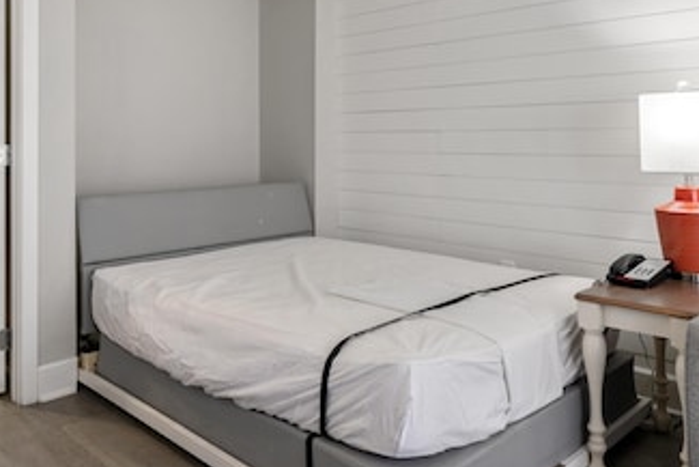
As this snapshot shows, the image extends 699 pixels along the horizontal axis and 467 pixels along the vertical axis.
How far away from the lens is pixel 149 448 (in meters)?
2.71

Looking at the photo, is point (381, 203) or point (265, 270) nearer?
point (265, 270)

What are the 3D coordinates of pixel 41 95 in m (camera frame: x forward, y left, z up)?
(3.01, 1.41, 0.64)

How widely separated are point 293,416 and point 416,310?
0.53m

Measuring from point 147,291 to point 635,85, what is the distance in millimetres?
2288

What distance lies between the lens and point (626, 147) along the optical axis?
9.64 ft

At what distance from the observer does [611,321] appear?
2250 millimetres

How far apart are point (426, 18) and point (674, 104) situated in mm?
1717

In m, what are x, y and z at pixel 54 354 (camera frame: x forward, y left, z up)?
(3.21, 1.37, -0.54)

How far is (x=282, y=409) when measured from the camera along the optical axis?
7.01 ft

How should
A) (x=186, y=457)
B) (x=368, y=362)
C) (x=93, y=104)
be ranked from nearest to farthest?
(x=368, y=362), (x=186, y=457), (x=93, y=104)

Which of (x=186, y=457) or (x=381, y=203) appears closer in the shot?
(x=186, y=457)

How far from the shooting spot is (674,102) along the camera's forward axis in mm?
2311

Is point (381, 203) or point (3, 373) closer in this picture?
point (3, 373)

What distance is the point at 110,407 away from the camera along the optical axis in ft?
10.2

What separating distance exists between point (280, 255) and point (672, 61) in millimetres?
2025

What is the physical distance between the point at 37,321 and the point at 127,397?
23.4 inches

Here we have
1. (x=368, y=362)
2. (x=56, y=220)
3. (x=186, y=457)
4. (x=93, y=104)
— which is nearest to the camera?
(x=368, y=362)

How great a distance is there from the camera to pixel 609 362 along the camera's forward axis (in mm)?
2579

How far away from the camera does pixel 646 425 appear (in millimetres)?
2830

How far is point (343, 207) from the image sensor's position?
4351mm

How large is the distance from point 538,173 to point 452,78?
738 mm

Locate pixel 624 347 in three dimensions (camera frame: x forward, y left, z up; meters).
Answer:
(3.10, -1.25, -0.51)
